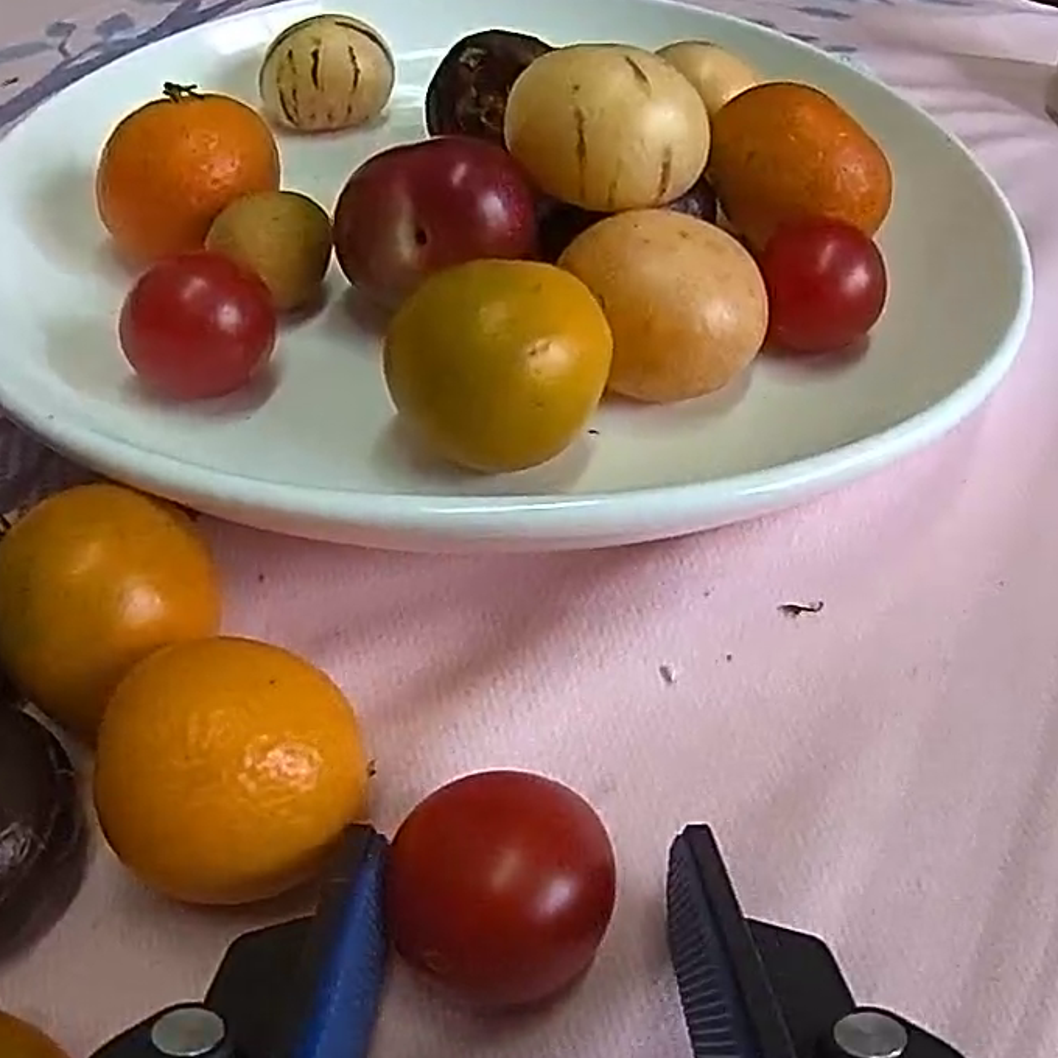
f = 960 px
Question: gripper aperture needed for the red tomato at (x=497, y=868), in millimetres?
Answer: 28 millimetres.

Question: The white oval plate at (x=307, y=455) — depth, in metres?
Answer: 0.171 metres.

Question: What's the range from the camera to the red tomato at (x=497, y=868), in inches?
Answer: 4.3 inches.

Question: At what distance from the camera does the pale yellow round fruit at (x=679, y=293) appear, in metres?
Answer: 0.168 metres.

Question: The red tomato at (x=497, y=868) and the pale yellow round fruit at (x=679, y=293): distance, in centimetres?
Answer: 11.1 centimetres.

